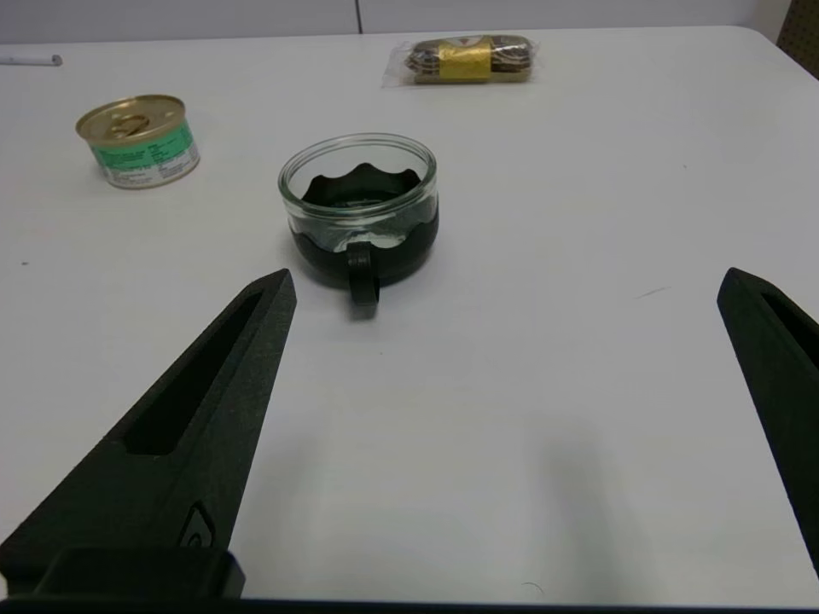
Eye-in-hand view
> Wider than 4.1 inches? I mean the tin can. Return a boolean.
false
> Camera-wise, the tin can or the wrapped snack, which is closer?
the tin can
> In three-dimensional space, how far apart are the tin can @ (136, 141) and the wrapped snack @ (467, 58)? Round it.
11 inches
